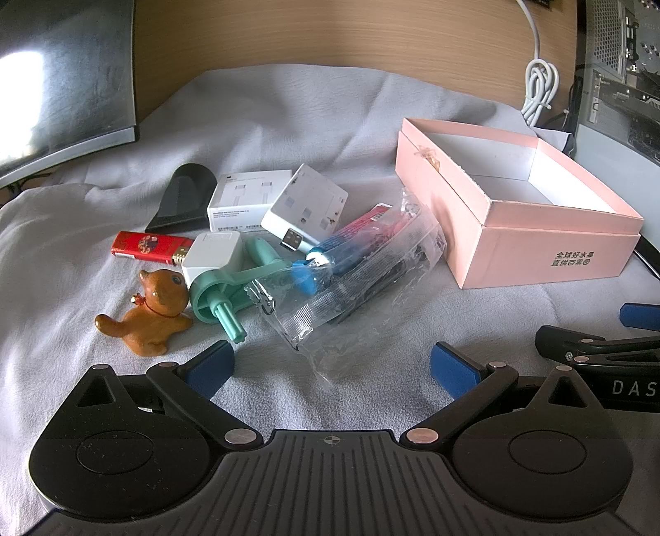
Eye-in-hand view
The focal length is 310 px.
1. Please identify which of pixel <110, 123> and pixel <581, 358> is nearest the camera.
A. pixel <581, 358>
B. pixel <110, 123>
A.
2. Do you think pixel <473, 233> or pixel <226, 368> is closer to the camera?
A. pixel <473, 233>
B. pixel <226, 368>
B.
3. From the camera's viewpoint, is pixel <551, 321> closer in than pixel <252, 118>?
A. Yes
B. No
A.
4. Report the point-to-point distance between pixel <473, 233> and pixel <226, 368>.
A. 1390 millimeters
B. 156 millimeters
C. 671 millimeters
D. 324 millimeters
B.
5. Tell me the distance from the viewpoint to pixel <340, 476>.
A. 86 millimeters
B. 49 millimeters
B.
